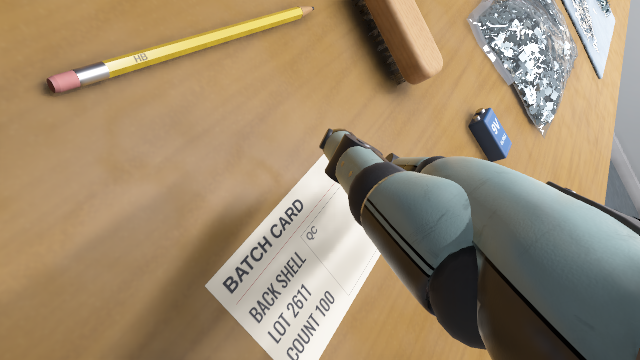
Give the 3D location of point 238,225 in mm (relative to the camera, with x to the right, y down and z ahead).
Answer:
(-42, 23, 212)

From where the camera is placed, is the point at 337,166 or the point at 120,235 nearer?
the point at 337,166

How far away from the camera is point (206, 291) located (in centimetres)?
19.4

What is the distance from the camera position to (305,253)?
0.771 ft

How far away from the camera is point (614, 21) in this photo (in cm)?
91.7

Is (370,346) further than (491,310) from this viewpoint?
Yes

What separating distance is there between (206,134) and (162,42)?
5.1 cm

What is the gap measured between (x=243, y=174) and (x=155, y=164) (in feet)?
0.152

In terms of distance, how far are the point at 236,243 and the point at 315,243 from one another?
0.168ft

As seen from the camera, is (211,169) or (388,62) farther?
(388,62)

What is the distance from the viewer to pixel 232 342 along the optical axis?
7.72 inches

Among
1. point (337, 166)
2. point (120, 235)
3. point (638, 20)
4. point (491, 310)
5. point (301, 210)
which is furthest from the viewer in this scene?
point (638, 20)

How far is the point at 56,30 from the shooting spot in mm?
178

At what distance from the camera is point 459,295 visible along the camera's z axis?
83 mm

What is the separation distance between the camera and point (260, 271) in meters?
0.214

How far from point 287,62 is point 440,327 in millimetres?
213

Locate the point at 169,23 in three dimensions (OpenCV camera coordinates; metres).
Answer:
(-0.078, -0.081, 0.214)

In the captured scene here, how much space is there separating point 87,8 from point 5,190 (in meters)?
0.090

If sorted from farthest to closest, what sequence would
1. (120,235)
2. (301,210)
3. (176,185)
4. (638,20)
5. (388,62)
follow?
(638,20)
(388,62)
(301,210)
(176,185)
(120,235)

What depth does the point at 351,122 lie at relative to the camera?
287mm

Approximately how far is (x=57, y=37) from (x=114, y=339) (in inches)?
5.11

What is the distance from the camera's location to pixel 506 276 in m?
0.072

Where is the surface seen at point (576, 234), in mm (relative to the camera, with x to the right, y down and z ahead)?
(43, 9, 69)
